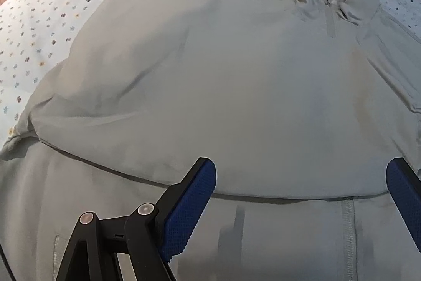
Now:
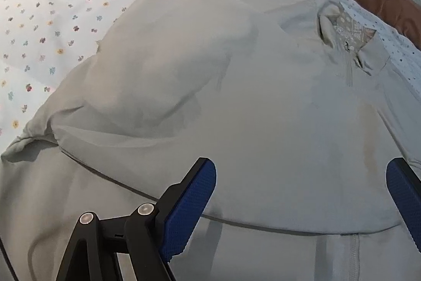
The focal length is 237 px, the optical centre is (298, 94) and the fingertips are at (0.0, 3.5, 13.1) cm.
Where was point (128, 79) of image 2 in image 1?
[91, 68]
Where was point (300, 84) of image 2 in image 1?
[267, 43]
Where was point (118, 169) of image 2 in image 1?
[84, 148]
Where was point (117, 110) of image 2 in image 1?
[82, 95]
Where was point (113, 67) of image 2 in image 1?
[80, 62]
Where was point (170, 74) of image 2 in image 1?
[129, 56]
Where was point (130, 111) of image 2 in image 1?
[92, 93]
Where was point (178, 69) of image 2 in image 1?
[139, 50]
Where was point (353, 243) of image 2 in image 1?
[346, 210]
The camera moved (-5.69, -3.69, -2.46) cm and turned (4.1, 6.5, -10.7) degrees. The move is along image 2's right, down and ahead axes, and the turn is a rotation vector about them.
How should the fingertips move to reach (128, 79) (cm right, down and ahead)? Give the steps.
In image 1: (91, 68)
Lens distortion: too large to triangulate
Depth ≈ 15.9 cm
Right of the camera ≈ -14.1 cm
Down from the camera ≈ -1.3 cm
From the fingertips = (right, down, depth) − fingertips = (-14.1, -1.3, 15.9) − (0.0, 3.5, 13.1) = (-14.1, -4.8, 2.8) cm
Between the fingers? no
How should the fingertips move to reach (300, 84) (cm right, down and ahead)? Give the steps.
In image 1: (267, 43)
Lens distortion: small
With the camera's turn undone = (267, 43) rotated by (-4.1, -6.5, 10.7) degrees = (248, 52)
Disparity in x = 248 − 300 = -52 px
Pixels from centre = 248 − 298 = -50 px
Depth = (focal length × move right − pixels from centre × move ahead) ÷ disparity = (237 × (-5.69) − (-50) × (-2.46)) ÷ (-52) = (-1348.53 − 123) ÷ (-52) = -1471.53 ÷ (-52) = 28.3 cm
Right of the camera = (x − centre x) × depth ÷ focal length = (300 − 298) × 28.3 ÷ 237 = 0.2 cm
Down from the camera = (y − centre y) × depth ÷ focal length = (84 − 94) × 28.3 ÷ 237 = -1.2 cm
From the fingertips = (right, down, depth) − fingertips = (0.2, -1.2, 28.3) − (0.0, 3.5, 13.1) = (0.2, -4.7, 15.2) cm
Between the fingers? no
